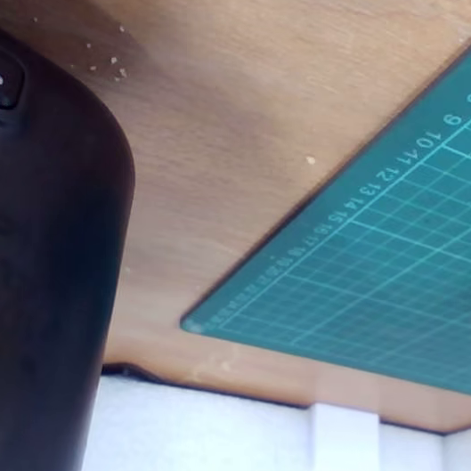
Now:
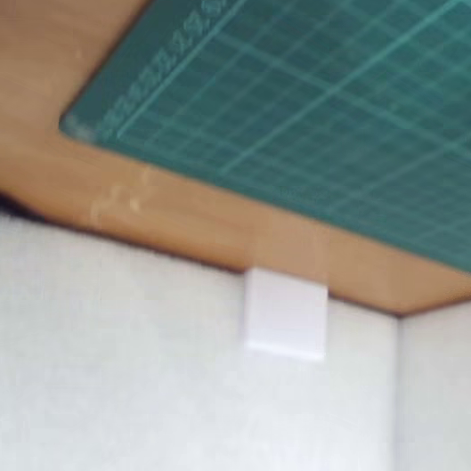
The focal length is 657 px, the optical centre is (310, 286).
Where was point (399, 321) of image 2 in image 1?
[442, 438]
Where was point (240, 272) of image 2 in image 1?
[306, 407]
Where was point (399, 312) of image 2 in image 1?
[441, 432]
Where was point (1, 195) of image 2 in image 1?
[130, 367]
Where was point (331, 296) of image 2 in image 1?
[382, 422]
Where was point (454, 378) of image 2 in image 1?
out of view
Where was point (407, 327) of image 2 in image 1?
[449, 442]
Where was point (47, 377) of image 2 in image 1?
out of view
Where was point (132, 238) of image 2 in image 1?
[222, 387]
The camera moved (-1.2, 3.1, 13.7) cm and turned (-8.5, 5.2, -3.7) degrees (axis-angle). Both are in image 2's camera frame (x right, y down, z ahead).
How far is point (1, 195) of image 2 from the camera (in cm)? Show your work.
Same point in image 1: (130, 367)
Lens distortion: small
Without the rotation = (130, 367) rotated by (8.5, -5.2, 3.7) degrees = (63, 256)
Shift in x = 63 − 1 = 62 px
Pixels from centre = 63 − 310 = -247 px
Depth = (focal length × move right − pixels from centre × move ahead) ÷ shift = (657 × (-1.2) − (-247) × 13.7) ÷ 62 = (-788.4 − (-3383.9)) ÷ 62 = 2595.5 ÷ 62 = 41.9 cm
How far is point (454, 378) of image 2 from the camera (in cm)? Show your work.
Same point in image 1: out of view, so can't triangulate
Depth ≈ 55.6 cm
